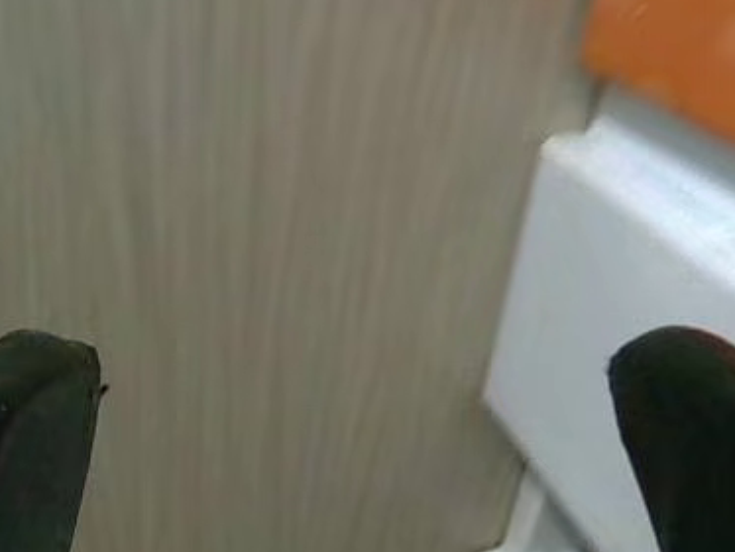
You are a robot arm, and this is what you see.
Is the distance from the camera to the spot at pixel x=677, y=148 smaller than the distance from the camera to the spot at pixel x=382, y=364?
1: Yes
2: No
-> 1
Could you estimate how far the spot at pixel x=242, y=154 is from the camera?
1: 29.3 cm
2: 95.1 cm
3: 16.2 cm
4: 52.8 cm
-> 1
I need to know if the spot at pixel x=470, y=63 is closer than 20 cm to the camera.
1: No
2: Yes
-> 1
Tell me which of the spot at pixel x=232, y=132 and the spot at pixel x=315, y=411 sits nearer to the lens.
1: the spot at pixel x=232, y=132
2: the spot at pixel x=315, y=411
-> 1
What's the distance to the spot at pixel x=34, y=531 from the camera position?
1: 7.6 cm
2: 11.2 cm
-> 1
